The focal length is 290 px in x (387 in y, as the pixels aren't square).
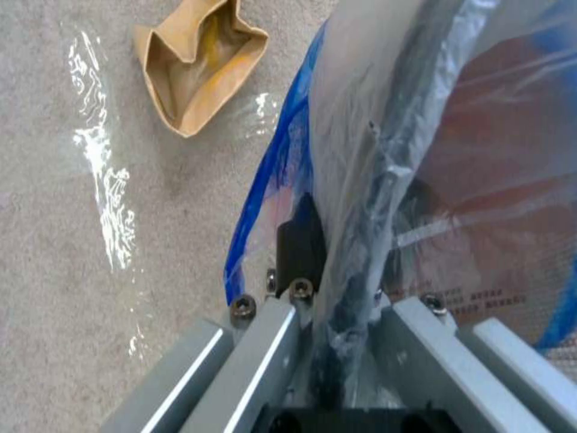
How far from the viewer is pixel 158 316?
39.5 cm

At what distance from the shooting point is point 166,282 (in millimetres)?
397

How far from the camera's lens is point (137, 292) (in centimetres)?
38.6

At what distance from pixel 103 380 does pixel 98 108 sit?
261 millimetres

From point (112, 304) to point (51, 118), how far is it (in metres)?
0.184

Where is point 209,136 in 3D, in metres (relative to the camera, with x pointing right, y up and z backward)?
(-0.108, 0.081, -0.405)

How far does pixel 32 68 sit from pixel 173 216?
0.660 feet

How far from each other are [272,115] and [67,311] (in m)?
0.330

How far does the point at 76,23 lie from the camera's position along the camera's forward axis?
350 mm

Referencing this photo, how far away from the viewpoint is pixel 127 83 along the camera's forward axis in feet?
1.215

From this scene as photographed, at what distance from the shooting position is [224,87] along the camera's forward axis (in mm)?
353

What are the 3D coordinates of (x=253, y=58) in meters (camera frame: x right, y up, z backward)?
(-0.041, 0.143, -0.356)

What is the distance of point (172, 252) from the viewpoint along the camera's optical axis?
1.303ft

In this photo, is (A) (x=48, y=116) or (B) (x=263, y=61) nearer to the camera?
(A) (x=48, y=116)

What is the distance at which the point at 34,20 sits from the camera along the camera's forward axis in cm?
33.7

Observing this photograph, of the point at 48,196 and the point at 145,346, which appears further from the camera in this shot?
the point at 145,346

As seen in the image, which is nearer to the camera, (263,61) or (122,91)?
(122,91)

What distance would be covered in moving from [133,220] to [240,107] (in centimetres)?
18.4

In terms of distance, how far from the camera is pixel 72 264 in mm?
360

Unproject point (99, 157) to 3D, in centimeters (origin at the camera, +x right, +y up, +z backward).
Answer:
(-23.5, 5.4, -36.4)

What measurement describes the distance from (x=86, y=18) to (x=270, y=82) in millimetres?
235
